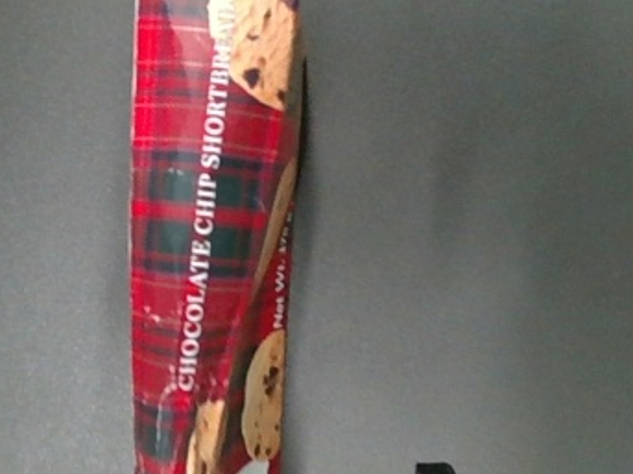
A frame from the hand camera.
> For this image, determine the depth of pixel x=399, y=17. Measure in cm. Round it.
26 cm
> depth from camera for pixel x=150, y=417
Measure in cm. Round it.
17 cm
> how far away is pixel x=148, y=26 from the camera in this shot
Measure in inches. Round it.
7 in
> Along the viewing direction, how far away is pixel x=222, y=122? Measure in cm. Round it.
17 cm
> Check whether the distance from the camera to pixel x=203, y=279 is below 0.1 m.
no
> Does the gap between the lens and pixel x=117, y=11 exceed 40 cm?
no
